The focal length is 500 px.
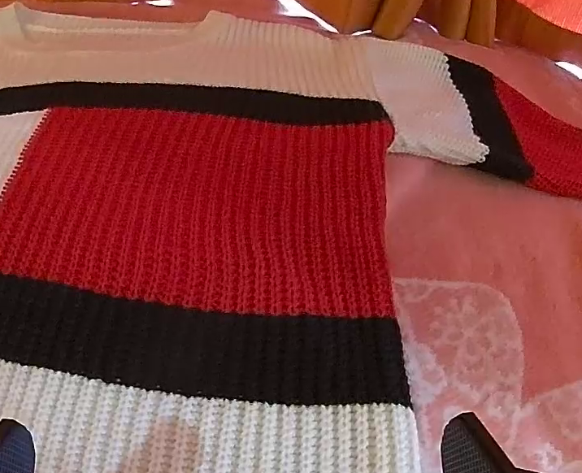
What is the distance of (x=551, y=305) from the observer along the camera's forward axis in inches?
10.91

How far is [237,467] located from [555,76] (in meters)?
0.595

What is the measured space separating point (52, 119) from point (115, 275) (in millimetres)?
146

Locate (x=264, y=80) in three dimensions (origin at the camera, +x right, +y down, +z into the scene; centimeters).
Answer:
(-1.8, -11.8, 36.8)

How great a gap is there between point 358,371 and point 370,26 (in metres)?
0.431

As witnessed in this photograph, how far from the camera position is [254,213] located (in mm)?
262

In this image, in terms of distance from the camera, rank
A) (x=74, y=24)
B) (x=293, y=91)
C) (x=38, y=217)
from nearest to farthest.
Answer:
1. (x=38, y=217)
2. (x=293, y=91)
3. (x=74, y=24)

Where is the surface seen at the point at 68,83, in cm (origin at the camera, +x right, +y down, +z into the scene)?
(-16.2, -11.8, 33.6)

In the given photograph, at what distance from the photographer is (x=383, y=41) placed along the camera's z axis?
456 mm

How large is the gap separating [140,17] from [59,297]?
0.373m

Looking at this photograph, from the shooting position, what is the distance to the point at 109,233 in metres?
0.236

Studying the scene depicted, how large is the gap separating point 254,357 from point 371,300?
2.53 inches

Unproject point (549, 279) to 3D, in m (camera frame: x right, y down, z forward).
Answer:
(0.168, 0.024, 0.294)

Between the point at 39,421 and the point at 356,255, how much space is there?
0.165 metres

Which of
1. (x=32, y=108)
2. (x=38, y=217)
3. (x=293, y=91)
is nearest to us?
(x=38, y=217)

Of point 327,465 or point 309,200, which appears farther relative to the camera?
point 309,200

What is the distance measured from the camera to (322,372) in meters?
0.201

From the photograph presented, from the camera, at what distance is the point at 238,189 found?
0.273 m

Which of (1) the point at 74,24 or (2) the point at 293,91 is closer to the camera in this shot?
(2) the point at 293,91

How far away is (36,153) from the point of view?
0.892 ft

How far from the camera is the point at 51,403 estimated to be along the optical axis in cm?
16.9

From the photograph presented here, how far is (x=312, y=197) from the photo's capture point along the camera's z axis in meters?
0.277

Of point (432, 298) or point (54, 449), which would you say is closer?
point (54, 449)
